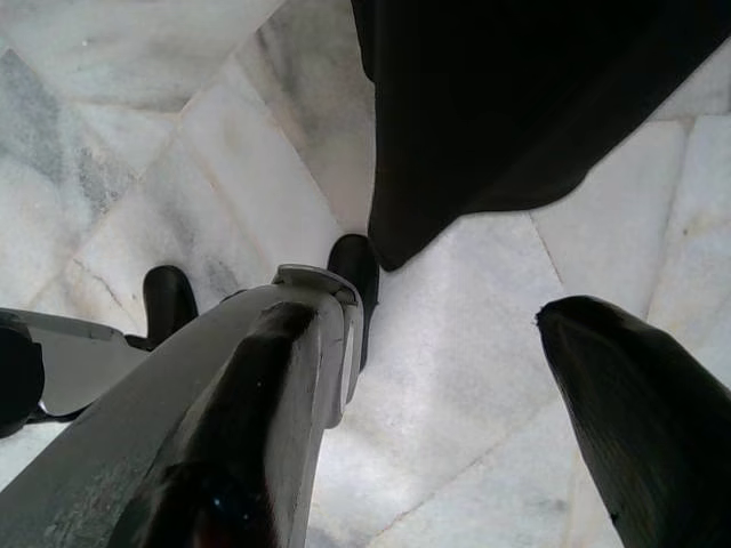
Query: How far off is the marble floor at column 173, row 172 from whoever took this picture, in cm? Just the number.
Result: 64.2
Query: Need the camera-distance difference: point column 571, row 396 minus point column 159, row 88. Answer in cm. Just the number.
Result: -54.2
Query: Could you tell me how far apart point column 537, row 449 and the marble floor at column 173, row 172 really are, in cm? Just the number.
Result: 62.5
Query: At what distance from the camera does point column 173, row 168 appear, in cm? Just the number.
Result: 64.1
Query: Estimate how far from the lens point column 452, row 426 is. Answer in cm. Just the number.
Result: 63.7
